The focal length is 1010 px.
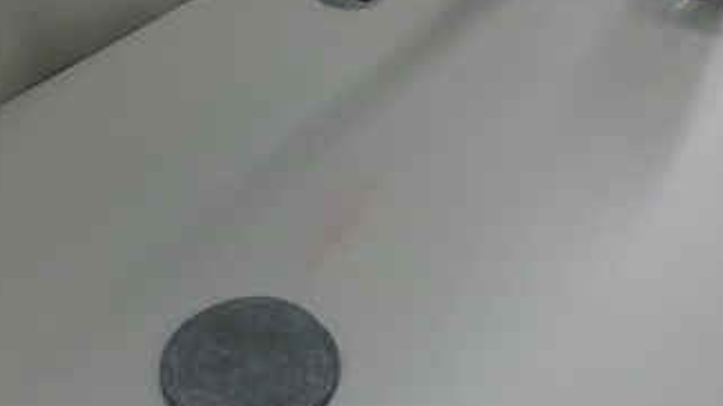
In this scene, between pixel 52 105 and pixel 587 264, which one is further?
pixel 52 105

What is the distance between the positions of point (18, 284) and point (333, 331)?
0.573 feet

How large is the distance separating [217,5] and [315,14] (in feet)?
0.24

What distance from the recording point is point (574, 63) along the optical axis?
2.425 feet

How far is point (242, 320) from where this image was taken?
53.0cm

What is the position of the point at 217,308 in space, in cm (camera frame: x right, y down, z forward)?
(-7.7, 5.7, 53.5)

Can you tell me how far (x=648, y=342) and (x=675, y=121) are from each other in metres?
0.21

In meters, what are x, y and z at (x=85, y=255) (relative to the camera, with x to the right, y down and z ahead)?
(-0.155, 0.029, 0.562)

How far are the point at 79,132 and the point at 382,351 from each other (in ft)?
0.86

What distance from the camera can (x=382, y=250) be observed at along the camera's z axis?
57.8 centimetres

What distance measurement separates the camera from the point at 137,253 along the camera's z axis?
0.56m

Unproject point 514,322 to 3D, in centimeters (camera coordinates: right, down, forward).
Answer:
(8.1, 6.3, 53.3)

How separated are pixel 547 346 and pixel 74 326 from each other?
0.809 ft

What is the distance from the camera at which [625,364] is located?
20.04 inches

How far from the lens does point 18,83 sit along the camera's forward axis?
74.1cm

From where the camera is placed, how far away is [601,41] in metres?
0.76

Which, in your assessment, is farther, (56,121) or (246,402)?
(56,121)

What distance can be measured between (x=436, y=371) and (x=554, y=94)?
10.80 inches

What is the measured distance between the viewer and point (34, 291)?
53.9 cm

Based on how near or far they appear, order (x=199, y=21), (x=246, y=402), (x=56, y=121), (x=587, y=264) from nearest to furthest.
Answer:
(x=246, y=402)
(x=587, y=264)
(x=56, y=121)
(x=199, y=21)

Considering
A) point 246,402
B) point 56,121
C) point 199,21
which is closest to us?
point 246,402

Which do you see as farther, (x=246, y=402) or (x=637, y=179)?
(x=637, y=179)

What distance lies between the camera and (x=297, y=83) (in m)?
0.71
